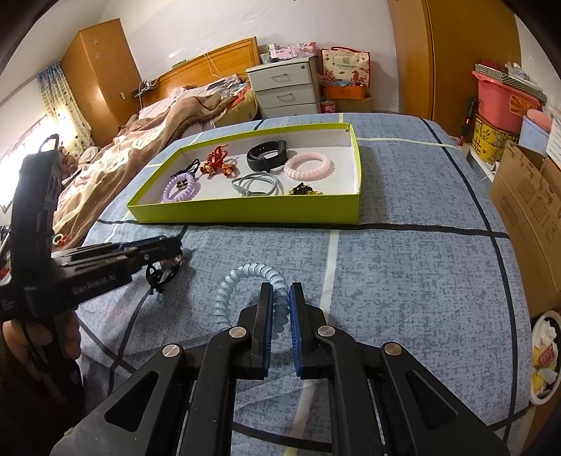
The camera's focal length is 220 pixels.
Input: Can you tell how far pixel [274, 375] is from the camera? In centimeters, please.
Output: 11.1 centimeters or so.
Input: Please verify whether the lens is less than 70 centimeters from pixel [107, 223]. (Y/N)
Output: Y.
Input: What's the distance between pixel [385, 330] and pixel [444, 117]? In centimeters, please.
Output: About 105.8 centimeters.
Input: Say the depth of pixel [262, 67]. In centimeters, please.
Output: Roughly 100.4 centimeters.
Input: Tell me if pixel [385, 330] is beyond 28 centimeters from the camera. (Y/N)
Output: N.
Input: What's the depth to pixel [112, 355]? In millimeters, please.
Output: 128 millimeters or so.
